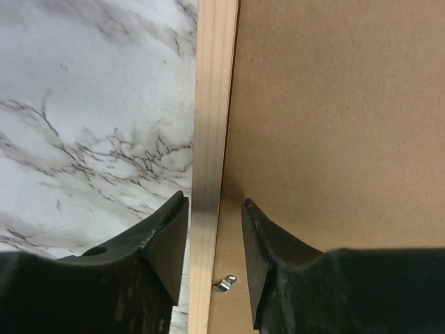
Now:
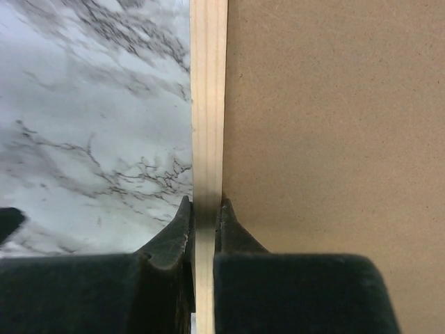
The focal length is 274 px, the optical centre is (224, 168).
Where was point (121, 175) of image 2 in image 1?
[87, 149]
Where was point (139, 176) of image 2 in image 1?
[111, 153]
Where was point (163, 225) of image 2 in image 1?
[139, 218]
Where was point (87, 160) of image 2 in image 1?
[42, 126]
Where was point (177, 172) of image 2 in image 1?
[161, 154]
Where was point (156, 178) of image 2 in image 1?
[133, 158]
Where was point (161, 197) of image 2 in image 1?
[138, 183]
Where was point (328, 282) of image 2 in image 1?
on the gripper
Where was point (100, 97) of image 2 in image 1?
[59, 38]
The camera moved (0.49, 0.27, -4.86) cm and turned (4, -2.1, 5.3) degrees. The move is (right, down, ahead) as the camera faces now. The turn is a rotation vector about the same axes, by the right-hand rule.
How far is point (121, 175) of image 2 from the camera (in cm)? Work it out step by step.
Same point in image 1: (87, 149)
Lens distortion: small
With the camera's turn undone = (87, 149) rotated by (-4, 2.1, -5.3) degrees = (99, 180)
Shift in x = 99 - 121 = -22 px
Pixels from centre = 99 - 224 = -125 px
Depth = (focal length × move right - pixels from centre × move ahead) / shift = (274 × 0.49 - (-125) × (-4.86)) / (-22) = (134.26 - 607.5) / (-22) = -473.24 / (-22) = 21.5 cm
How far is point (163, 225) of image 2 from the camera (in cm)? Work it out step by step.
Same point in image 1: (139, 218)
Lens distortion: small
With the camera's turn undone = (139, 218) rotated by (-4, 2.1, -5.3) degrees = (154, 245)
Shift in y = 245 - 225 = 20 px
Pixels from centre = 245 - 168 = 77 px
Depth = (focal length × move down - pixels from centre × move ahead) / shift = (274 × 0.27 - 77 × (-4.86)) / 20 = (73.98 - (-374.22)) / 20 = 448.2 / 20 = 22.4 cm
